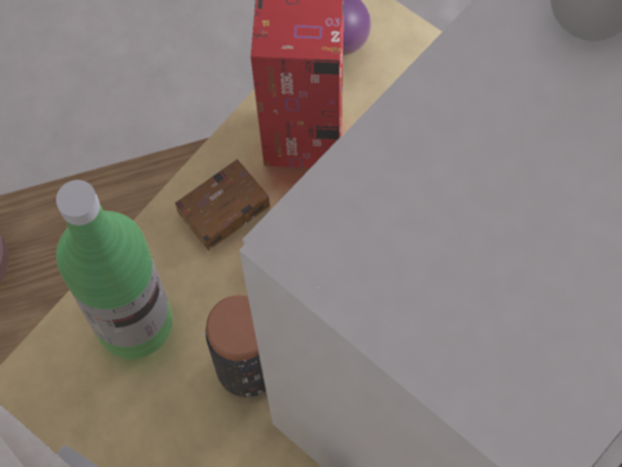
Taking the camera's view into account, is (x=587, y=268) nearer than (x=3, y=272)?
Yes

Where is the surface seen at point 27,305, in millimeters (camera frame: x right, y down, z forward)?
(-277, 70, 1278)

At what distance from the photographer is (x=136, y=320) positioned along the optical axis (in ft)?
3.80

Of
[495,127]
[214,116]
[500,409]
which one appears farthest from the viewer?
[214,116]

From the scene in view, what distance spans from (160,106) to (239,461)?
3.773 feet

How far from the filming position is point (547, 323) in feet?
2.57

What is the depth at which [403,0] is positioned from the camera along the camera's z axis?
2.33 meters

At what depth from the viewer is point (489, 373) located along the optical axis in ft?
2.54

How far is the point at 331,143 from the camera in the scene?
4.155 ft

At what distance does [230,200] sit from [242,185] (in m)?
0.02

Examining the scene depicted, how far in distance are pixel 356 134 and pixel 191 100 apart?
146.3 centimetres

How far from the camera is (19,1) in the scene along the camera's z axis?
2.35 m

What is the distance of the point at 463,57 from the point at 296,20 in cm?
30.8

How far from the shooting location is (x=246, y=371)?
1.15 m

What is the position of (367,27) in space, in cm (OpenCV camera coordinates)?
(5.8, -20.9, 133.1)

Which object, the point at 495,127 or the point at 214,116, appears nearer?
the point at 495,127

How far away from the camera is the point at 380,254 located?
2.631ft

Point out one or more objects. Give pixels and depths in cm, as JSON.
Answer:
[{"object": "box", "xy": [223, 204], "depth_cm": 128.2}, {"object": "jar", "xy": [235, 346], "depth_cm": 111.6}]
